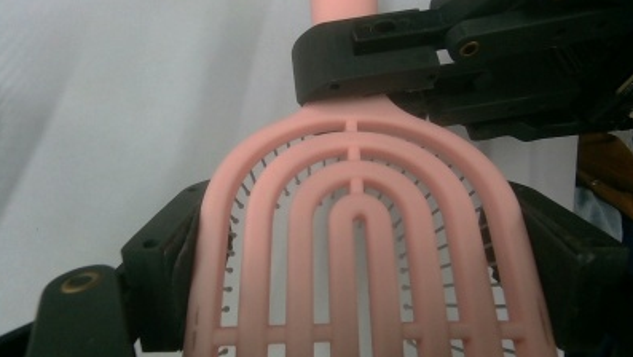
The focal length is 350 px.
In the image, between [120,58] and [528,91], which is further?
[120,58]

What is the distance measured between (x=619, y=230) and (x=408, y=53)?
34.8cm

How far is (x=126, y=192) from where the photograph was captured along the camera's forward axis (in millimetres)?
177

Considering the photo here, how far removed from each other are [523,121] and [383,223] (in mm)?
85

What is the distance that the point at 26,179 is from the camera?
174 mm

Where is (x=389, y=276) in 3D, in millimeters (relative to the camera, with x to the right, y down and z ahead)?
(15, 20, 70)

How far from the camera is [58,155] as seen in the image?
0.179 metres

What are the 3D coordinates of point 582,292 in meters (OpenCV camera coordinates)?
(0.048, 0.021, 0.061)

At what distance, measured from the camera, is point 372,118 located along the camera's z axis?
88 mm

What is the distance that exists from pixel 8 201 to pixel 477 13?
0.711ft

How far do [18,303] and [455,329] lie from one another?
190mm

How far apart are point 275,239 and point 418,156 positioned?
4.46 inches

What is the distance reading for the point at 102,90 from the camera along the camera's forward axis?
191 mm

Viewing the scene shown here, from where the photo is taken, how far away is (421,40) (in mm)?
79

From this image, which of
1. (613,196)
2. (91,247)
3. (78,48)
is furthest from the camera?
(613,196)

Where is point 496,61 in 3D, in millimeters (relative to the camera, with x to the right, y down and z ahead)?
(62, -41, 118)

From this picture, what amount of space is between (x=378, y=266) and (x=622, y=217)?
0.381m

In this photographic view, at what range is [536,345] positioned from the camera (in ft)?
0.217

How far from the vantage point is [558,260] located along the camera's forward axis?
0.065 meters

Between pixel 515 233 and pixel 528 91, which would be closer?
pixel 515 233

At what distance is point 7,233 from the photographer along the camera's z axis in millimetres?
166

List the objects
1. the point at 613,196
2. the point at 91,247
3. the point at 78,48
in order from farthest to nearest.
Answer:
1. the point at 613,196
2. the point at 78,48
3. the point at 91,247

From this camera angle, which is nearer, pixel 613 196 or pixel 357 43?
pixel 357 43
